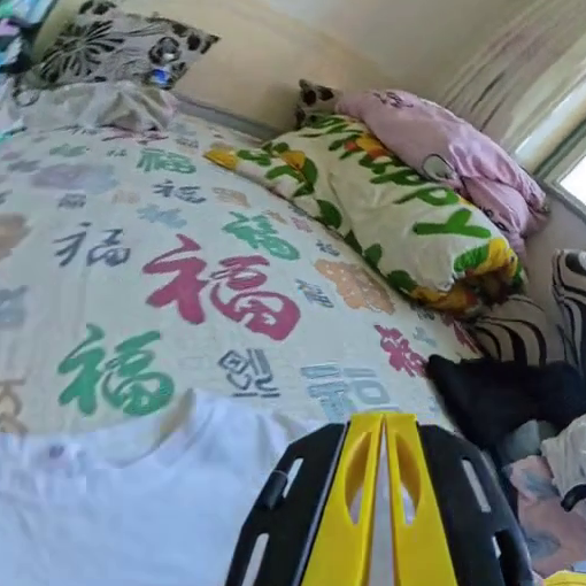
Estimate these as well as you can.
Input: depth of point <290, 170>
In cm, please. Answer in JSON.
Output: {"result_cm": 85.5}
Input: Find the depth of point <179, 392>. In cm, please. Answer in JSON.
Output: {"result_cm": 26.1}
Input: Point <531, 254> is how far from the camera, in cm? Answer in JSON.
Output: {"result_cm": 83.1}
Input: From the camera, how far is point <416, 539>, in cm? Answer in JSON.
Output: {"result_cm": 5.4}
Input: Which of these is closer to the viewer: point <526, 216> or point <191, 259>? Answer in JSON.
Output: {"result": "point <191, 259>"}
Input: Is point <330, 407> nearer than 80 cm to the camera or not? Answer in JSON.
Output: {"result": true}
